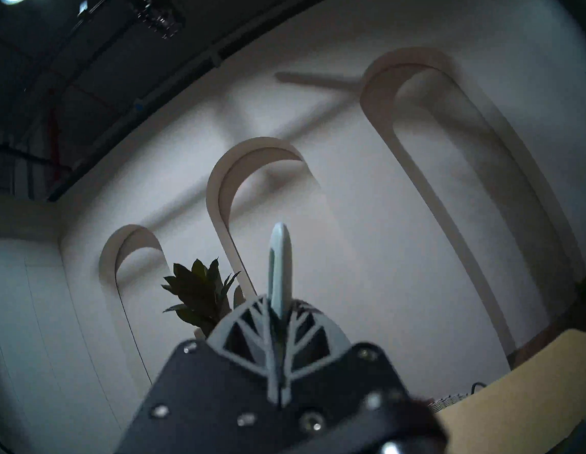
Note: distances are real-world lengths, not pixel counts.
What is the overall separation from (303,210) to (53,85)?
10.339ft

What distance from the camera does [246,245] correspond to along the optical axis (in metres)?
1.922

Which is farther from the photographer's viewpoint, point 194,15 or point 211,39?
point 211,39

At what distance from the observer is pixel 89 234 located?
2097 mm

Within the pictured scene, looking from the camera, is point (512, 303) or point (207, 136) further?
point (207, 136)

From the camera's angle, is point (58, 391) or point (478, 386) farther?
point (58, 391)

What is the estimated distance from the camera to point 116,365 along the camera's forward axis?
1835 millimetres

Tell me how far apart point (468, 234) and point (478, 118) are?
856 millimetres

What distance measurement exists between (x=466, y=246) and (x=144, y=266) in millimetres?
2550

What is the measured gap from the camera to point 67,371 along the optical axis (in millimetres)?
1624

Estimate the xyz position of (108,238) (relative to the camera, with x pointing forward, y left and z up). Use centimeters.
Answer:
(202.9, 165.4, -10.0)

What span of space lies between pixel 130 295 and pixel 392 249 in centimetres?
224.9

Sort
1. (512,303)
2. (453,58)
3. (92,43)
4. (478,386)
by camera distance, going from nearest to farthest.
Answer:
(478,386) < (512,303) < (453,58) < (92,43)

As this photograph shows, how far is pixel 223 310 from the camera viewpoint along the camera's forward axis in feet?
5.341

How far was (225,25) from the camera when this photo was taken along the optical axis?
7.639 feet

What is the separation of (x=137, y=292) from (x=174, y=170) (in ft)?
3.839

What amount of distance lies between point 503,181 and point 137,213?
2.793 metres

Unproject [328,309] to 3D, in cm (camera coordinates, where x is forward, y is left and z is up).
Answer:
(170.8, -24.9, -57.3)

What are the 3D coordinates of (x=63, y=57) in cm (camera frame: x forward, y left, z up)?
(190.3, 236.1, 179.3)

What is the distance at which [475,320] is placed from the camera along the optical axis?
4.352 ft

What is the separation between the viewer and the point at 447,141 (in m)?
1.675

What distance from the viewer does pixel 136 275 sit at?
6.971 ft

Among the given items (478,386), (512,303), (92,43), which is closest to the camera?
(478,386)
